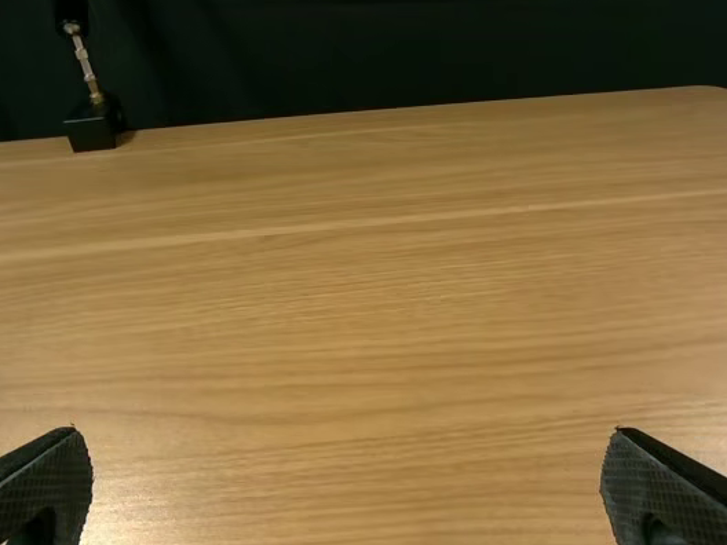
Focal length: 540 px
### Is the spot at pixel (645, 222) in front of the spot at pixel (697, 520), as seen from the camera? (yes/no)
no

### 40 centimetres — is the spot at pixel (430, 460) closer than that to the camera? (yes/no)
yes

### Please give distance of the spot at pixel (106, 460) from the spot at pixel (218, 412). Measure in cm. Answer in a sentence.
The real-world distance between the spot at pixel (106, 460) and the spot at pixel (218, 412) is approximately 5.8 centimetres.

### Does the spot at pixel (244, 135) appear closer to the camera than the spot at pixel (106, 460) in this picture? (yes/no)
no

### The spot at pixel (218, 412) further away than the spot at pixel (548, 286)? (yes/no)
no

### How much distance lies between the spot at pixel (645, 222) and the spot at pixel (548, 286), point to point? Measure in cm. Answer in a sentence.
The 3D distance between the spot at pixel (645, 222) and the spot at pixel (548, 286) comes to 11.7 centimetres.

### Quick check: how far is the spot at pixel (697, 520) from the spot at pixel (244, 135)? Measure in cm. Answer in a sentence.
The spot at pixel (244, 135) lies at a distance from the spot at pixel (697, 520) of about 55.1 centimetres.

